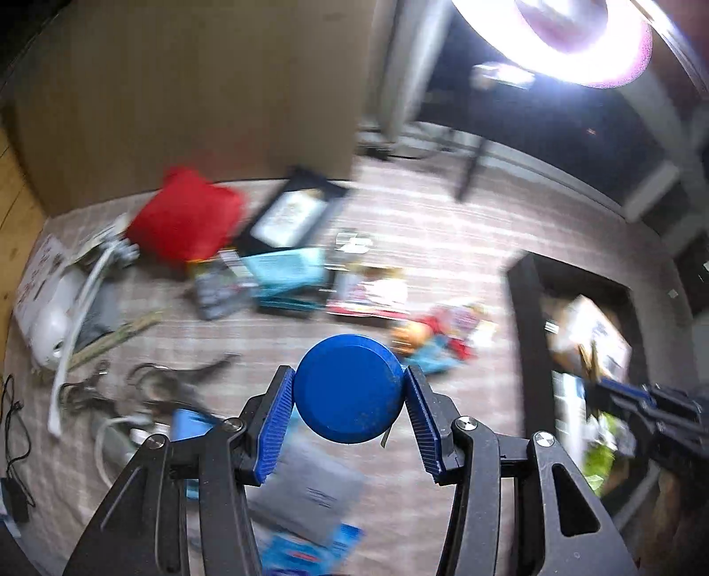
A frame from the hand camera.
[request] Using depth, how far is the spot at pixel (x=290, y=373) from the spot at pixel (x=129, y=367)?
(1) 100 mm
(2) 194 mm
[reply] 2
[request] Which is the far one, the cluttered rug at (x=443, y=248) or the blue round lid at (x=349, y=388)?
(1) the blue round lid
(2) the cluttered rug
[reply] 2
[request] Give the depth of the spot at pixel (x=290, y=373) relative to the camera.
(1) 110 mm
(2) 552 mm
(3) 189 mm
(4) 323 mm
[reply] 1
